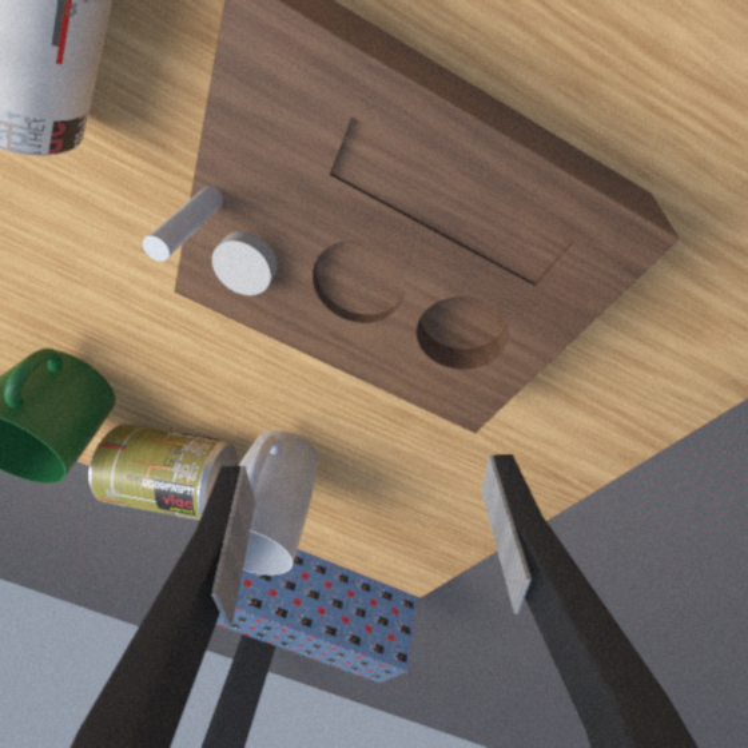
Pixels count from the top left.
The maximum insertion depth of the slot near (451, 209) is 0.4 cm.
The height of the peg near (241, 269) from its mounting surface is 1.1 cm.
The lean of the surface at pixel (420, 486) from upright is 90°.
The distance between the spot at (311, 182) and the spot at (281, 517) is 25.5 cm.
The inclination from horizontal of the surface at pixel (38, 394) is 87°.
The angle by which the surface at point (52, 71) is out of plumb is 31°.
